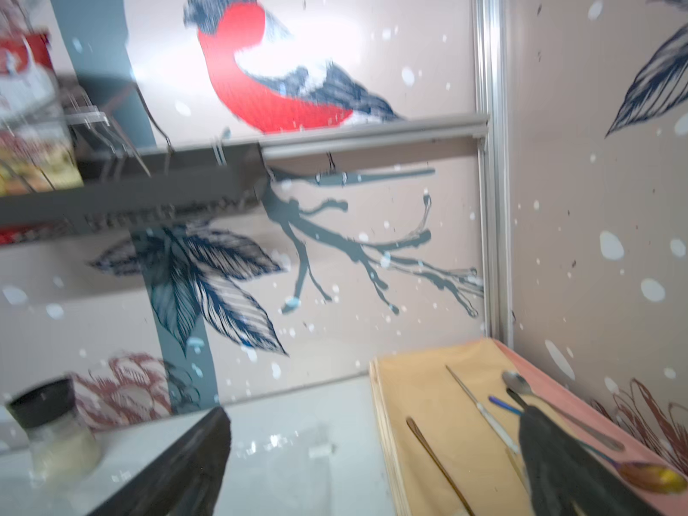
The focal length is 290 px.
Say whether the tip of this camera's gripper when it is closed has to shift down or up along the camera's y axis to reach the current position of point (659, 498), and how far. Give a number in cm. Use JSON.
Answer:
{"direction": "down", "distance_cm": 17.7}

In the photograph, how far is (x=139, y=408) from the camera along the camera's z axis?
60.3 cm

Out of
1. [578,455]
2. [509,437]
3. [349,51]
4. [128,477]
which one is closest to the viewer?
[578,455]

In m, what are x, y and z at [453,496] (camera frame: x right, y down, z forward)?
(0.121, 0.246, 0.311)

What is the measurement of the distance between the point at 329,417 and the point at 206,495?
41.8cm

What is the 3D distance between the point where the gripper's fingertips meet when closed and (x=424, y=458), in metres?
0.336

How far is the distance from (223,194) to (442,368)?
454 millimetres

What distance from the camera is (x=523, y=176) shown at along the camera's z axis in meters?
0.477

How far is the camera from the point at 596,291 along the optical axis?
36.7 cm

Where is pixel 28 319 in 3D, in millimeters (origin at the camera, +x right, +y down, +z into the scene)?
(-552, 101, 563)

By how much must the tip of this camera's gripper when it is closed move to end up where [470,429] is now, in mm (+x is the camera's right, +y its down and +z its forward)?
(169, 174, 299)

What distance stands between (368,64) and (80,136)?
1.486 feet

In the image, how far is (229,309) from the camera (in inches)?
23.71

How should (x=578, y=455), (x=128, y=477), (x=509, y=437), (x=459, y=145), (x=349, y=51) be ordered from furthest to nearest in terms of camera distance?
(x=459, y=145) → (x=349, y=51) → (x=128, y=477) → (x=509, y=437) → (x=578, y=455)

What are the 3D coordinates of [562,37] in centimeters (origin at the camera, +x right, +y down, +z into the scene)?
(29.7, -27.9, 36.4)

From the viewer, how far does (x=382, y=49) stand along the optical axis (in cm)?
51.5

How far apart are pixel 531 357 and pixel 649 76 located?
16.99 inches

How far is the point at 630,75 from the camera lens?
0.290 metres

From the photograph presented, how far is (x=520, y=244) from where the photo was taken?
50.8cm

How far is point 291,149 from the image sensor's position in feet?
1.641

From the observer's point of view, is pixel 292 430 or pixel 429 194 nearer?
pixel 292 430

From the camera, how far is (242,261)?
0.591m

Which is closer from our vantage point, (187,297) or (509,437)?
(509,437)

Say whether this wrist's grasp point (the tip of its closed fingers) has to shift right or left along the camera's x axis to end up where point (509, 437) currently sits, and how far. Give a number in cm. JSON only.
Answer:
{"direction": "right", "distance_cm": 21.2}

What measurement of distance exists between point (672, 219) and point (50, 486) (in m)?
0.820

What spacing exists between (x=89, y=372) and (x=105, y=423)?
3.76 inches

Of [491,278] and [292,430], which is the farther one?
[491,278]
